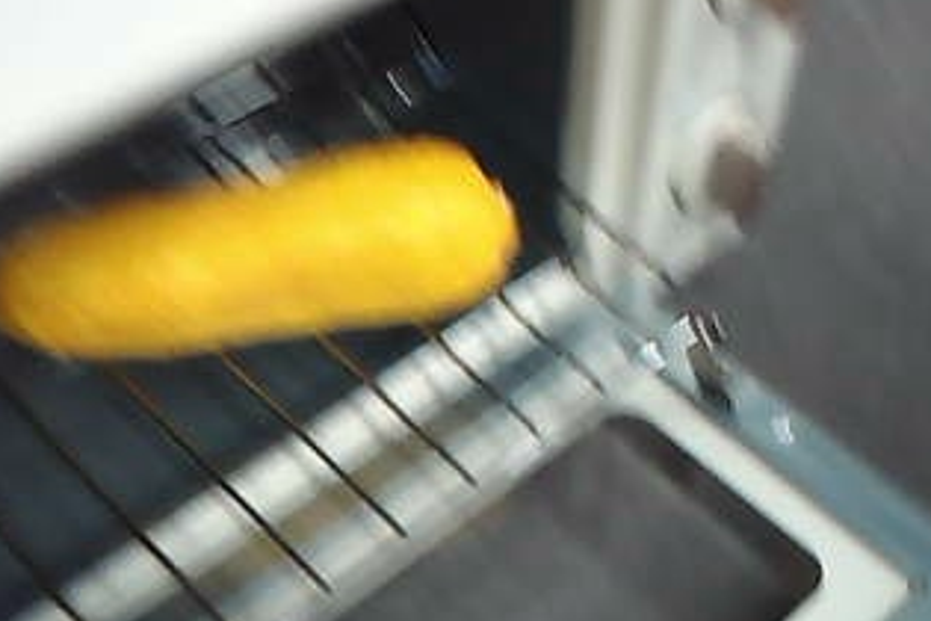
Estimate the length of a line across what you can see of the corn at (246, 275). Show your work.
True span: about 3.7 cm
Edge pixels: (232, 190), (257, 339)
Span in pixels = sqrt((257 - 232)^2 + (339 - 190)^2) = 151 px
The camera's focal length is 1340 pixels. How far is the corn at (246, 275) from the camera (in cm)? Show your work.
Distance = focal length * true span / span in pixels = 1340 * 3.7 / 151 = 32.8 cm
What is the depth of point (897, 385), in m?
0.466
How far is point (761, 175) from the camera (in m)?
0.410
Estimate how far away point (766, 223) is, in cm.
50.4
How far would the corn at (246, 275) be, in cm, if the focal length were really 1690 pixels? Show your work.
Distance = focal length * true span / span in pixels = 1690 * 3.7 / 151 = 41.4 cm
